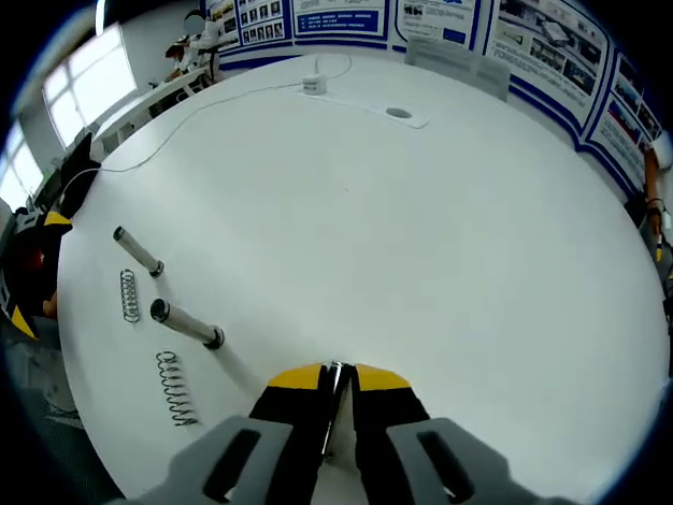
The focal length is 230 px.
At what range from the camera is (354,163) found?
0.717 feet

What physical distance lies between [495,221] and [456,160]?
97 millimetres

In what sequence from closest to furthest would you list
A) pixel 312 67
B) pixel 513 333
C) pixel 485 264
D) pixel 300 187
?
pixel 513 333 → pixel 485 264 → pixel 300 187 → pixel 312 67

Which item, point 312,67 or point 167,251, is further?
point 312,67

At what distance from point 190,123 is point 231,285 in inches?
16.07

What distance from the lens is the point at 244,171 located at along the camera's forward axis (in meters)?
0.219

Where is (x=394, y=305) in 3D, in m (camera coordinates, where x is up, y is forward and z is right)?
(-0.034, 0.140, 0.037)

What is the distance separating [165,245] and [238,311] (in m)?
0.111

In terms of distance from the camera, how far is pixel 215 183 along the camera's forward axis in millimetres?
212

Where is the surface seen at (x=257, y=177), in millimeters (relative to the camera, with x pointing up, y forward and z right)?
(76, 211, -80)

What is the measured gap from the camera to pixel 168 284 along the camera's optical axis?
14.8 centimetres

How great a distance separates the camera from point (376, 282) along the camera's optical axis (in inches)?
5.86

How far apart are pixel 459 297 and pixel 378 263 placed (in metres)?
0.063

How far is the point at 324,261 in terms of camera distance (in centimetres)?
15.8

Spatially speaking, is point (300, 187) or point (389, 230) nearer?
point (389, 230)

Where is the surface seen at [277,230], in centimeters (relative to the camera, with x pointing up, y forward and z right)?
(1.7, 17.4, -4.6)

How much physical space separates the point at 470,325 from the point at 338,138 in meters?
0.239

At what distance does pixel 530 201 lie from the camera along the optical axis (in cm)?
20.0

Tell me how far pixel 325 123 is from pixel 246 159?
0.120 m

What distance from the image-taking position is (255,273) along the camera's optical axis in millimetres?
154

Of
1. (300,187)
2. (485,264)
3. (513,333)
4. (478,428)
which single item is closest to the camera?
(478,428)

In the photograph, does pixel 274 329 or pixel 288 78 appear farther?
pixel 288 78

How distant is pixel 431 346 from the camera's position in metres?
0.124
